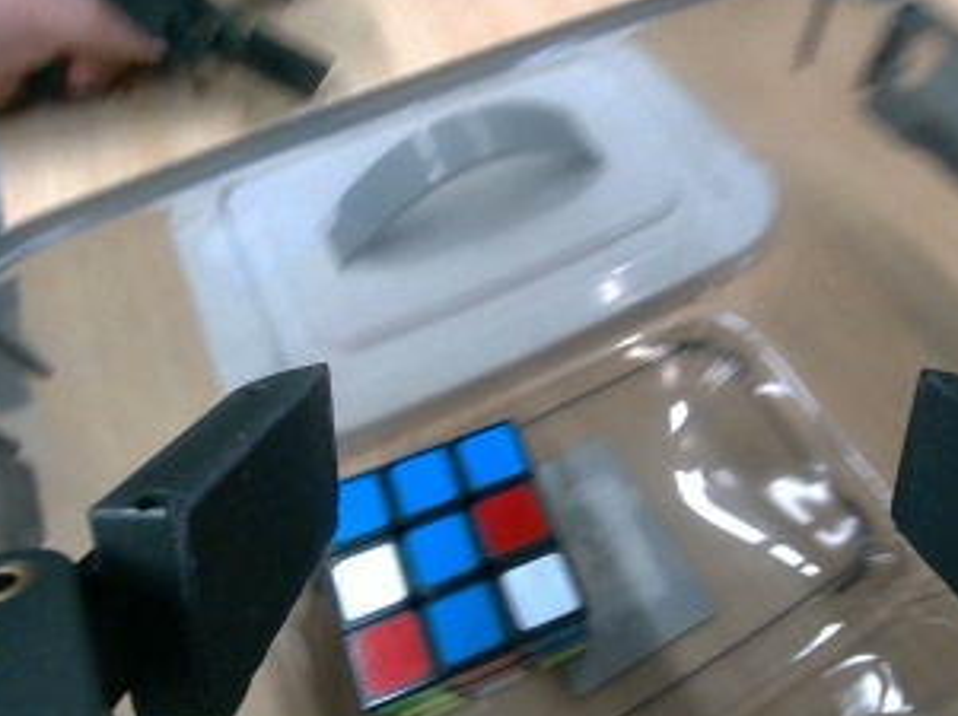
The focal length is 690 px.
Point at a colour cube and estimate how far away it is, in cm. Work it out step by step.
Position in the image: (459, 606)
Opposite edges: (339, 617), (551, 537)
Apparent size = √((551 - 339)² + (617 - 537)²) = 227 px
Physical size ≈ 5.4 cm
Depth = focal length · physical size / apparent size = 690 · 5.4 / 227 = 16.4 cm
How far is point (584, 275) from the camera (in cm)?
28.7
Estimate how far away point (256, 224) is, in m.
0.297
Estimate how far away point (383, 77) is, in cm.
35.4
